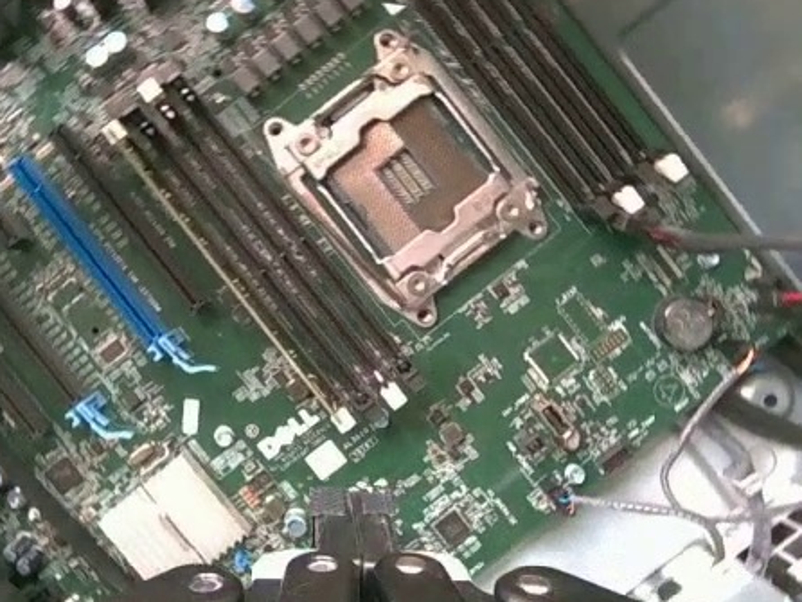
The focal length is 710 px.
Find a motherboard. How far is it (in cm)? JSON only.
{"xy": [279, 225], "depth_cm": 28.0}
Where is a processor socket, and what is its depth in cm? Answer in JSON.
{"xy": [403, 171], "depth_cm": 27.9}
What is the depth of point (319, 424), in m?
0.284
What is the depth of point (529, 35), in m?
0.277
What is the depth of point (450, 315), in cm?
28.2
